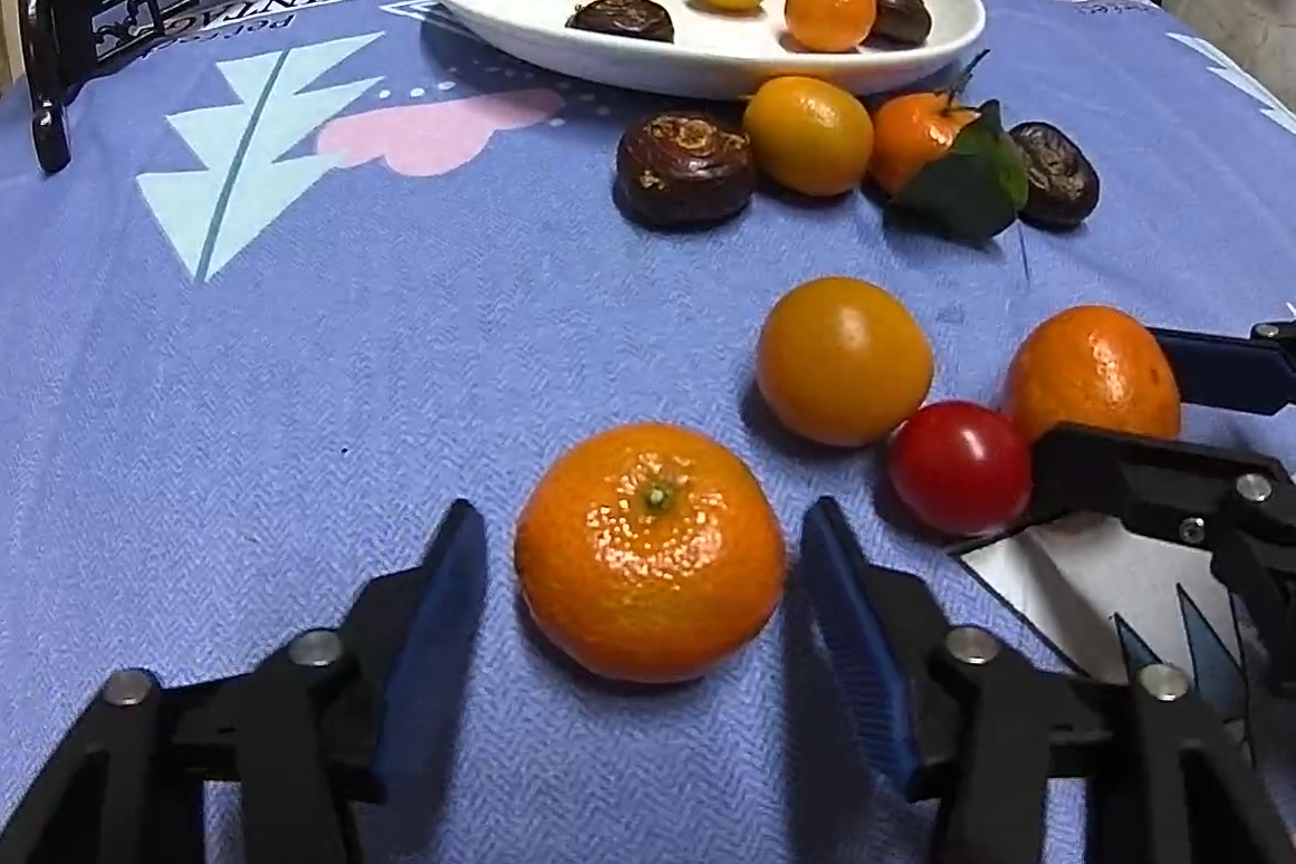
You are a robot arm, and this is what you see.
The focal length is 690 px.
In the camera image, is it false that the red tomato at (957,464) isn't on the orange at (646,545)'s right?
yes
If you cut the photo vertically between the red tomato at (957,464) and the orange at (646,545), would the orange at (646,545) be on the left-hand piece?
yes
